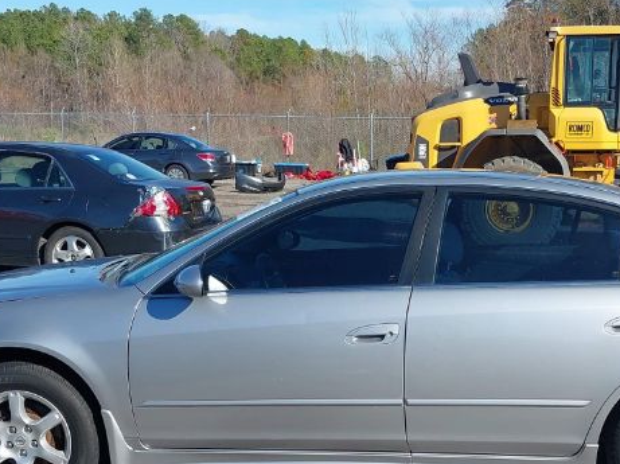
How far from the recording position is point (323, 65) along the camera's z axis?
134ft

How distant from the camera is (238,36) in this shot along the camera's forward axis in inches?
2730

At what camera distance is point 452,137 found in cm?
1368

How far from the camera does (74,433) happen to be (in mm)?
4637

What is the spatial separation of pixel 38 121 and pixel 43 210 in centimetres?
2986

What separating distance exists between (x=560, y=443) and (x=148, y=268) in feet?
6.93

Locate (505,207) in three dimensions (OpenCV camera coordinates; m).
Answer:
(0.90, -0.11, 4.52)

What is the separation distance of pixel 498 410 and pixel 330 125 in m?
28.1

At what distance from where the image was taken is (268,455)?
4.53m

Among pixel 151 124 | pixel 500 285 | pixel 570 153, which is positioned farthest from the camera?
pixel 151 124

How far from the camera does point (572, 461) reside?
4348 millimetres

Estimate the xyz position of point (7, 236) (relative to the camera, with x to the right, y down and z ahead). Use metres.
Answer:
(-3.04, 0.05, 10.33)

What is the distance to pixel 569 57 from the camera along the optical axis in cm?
1285

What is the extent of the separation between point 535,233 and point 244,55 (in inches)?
2481

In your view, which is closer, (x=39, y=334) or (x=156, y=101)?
(x=39, y=334)

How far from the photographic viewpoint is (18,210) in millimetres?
10285

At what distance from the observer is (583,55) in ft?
42.2

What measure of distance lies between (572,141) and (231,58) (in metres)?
50.4

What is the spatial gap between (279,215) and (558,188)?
1311 mm

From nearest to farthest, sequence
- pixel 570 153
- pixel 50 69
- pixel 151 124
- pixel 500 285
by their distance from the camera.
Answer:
1. pixel 500 285
2. pixel 570 153
3. pixel 151 124
4. pixel 50 69

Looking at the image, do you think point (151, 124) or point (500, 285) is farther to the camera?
point (151, 124)

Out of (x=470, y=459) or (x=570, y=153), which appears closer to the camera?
(x=470, y=459)

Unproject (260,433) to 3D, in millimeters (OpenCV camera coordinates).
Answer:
(-223, 911, 4482)
